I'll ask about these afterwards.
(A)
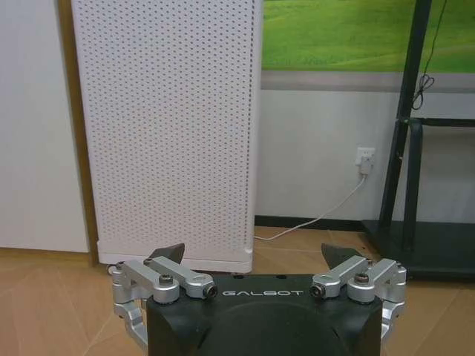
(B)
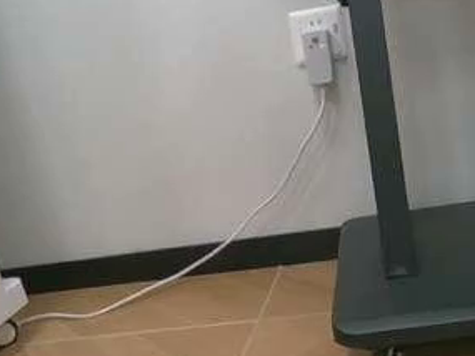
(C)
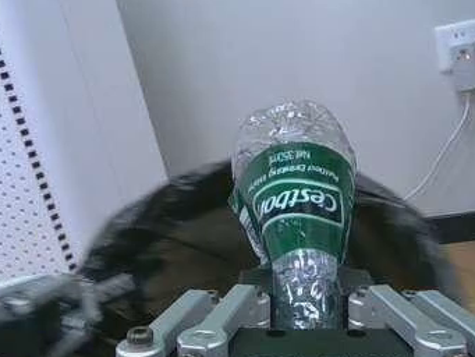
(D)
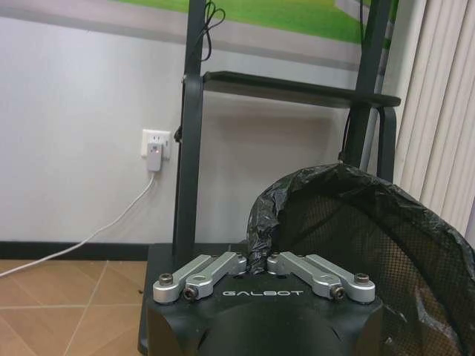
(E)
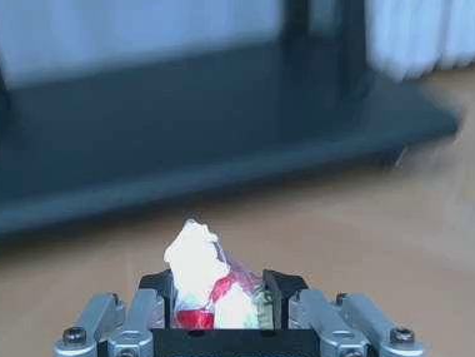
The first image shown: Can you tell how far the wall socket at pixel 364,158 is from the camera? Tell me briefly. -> Roughly 4.6 ft.
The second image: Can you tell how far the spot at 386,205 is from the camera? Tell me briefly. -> Its depth is about 2.6 ft.
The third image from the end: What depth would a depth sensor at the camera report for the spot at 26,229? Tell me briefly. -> I'd estimate 2.4 ft.
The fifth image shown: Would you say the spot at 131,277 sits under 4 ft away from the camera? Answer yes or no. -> yes
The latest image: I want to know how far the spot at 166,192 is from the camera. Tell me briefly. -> It's roughly 1.8 ft from the lens.
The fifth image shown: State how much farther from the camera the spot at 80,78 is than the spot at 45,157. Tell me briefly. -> Roughly 0.7 ft farther from the camera.
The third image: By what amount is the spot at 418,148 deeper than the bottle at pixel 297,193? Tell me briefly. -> Estimated 2.8 ft.
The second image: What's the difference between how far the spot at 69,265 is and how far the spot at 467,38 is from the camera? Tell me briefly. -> I'd say 0.9 ft.
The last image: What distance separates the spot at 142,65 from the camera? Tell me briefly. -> 2.8 ft.
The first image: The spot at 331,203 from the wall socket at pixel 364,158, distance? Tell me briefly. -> Looks like 0.9 ft.
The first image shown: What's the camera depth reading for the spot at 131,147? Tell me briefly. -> I'd say 3.1 ft.
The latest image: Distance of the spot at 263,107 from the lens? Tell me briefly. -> Roughly 2.3 ft.
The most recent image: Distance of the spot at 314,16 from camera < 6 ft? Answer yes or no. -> yes
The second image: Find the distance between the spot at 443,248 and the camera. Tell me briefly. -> The spot at 443,248 sits about 2.9 ft away.
